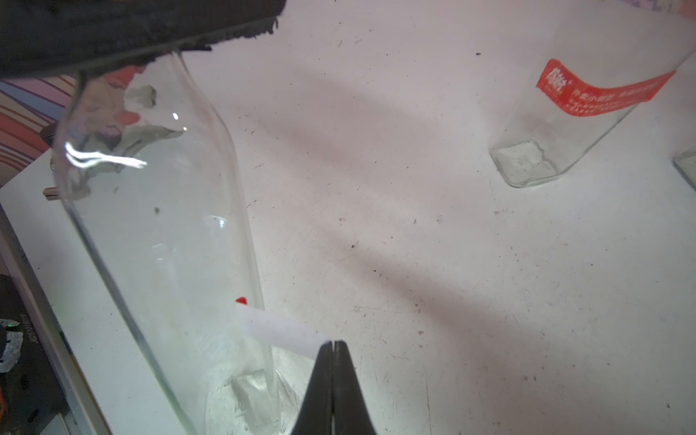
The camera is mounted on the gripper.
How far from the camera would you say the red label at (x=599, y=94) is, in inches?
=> ~6.0 inches
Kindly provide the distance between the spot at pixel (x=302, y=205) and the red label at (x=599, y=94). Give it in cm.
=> ~24.5 centimetres
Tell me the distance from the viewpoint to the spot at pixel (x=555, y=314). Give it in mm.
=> ~194 millimetres
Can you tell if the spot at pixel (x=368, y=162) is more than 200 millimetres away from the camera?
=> yes
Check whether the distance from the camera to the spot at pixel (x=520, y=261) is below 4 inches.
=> no
